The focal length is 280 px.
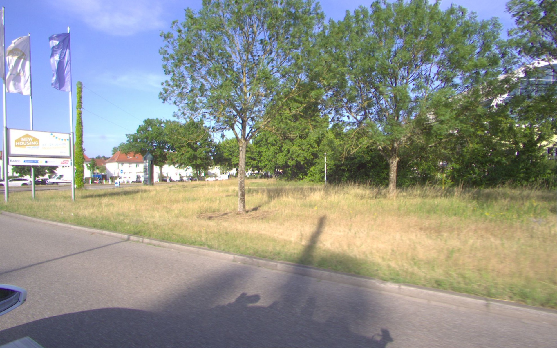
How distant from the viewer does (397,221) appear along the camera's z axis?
29.7ft

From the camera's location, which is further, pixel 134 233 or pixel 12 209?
pixel 12 209

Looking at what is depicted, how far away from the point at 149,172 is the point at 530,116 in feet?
142

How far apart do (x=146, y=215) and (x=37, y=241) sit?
457cm

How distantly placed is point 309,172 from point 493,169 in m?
18.5

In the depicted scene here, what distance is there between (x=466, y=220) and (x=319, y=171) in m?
23.1

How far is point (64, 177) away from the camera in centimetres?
5338

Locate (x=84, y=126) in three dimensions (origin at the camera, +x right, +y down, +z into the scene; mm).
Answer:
(-22230, -5757, 32563)

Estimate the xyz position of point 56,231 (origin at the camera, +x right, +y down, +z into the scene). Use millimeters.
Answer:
(-6604, 1494, 8445)

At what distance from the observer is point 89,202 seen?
17.2 meters

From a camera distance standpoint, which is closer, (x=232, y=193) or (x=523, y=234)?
(x=523, y=234)

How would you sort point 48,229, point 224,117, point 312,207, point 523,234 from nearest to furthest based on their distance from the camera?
point 523,234 → point 48,229 → point 224,117 → point 312,207

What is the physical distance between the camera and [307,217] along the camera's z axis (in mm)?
10566

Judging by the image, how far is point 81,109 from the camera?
32.5m

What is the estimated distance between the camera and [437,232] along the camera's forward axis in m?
7.69

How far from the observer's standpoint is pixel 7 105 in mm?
16744

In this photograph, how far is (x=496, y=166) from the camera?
23.8m

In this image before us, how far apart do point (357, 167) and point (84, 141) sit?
100ft

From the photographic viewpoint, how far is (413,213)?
1057cm

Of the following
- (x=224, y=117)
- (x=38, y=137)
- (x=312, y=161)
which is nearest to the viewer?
(x=224, y=117)

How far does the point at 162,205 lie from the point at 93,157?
75325 mm

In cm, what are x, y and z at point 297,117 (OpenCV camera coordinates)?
(84, -263, 1260)

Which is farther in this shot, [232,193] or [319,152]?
[319,152]
